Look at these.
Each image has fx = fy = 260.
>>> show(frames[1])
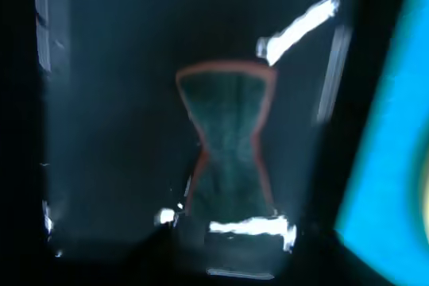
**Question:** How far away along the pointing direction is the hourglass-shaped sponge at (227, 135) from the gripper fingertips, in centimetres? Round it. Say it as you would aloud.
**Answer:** seven centimetres

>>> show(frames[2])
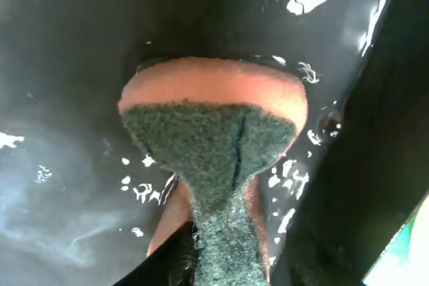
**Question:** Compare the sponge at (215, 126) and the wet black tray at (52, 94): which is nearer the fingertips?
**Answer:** the sponge

